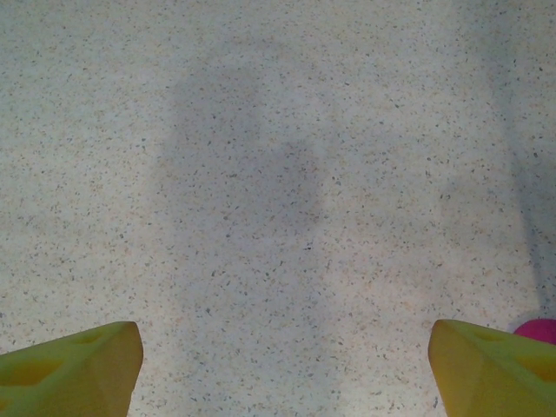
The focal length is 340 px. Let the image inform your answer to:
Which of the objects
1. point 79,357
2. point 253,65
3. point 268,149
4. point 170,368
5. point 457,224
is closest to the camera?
point 79,357

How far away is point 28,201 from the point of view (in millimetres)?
340

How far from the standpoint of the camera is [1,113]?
383 millimetres

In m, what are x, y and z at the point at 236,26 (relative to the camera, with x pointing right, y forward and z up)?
(-0.051, 0.403, 0.222)

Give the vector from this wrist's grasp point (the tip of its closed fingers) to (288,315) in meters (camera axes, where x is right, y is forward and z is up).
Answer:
(0.007, 0.190, -0.052)

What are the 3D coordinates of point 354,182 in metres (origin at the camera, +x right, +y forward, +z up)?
(0.071, 0.321, 0.028)

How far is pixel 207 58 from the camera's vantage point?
1.276ft

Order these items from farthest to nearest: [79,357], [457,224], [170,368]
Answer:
[457,224]
[170,368]
[79,357]

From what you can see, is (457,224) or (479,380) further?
(457,224)

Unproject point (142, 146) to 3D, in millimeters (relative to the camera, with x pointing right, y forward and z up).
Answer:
(-143, 353, 68)

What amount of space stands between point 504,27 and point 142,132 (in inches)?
16.24

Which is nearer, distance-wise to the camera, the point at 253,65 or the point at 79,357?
the point at 79,357

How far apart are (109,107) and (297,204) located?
0.240 m

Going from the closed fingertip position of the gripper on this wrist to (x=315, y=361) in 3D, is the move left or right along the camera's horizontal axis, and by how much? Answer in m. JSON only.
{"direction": "right", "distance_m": 0.028}

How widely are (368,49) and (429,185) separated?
0.173 meters

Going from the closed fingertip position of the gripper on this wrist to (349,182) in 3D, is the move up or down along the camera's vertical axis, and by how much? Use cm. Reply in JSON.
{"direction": "up", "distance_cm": 6.2}

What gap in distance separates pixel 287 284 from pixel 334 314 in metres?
0.045

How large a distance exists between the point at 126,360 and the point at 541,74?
0.444m

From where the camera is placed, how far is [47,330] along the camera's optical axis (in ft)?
0.960

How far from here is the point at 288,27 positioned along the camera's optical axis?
0.397 meters

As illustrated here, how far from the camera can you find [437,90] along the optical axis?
0.350 m

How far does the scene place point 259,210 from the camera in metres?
0.318

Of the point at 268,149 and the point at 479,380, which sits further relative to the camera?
the point at 268,149

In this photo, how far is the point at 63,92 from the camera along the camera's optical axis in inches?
15.24

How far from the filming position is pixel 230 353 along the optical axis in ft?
0.905

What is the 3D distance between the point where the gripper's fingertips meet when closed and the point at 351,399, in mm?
204

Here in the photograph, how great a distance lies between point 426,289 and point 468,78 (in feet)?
0.753
